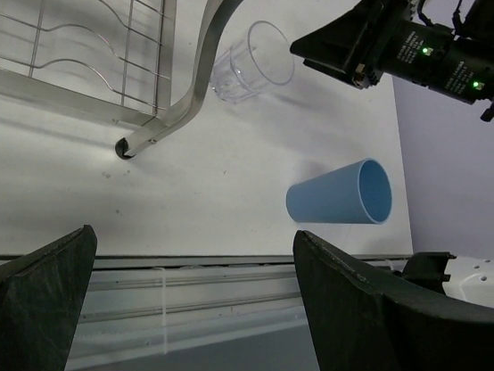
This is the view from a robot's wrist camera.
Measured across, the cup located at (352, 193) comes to 7.2 centimeters.
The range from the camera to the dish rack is 37.2 centimeters.
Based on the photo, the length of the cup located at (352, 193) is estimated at 14.2 centimeters.
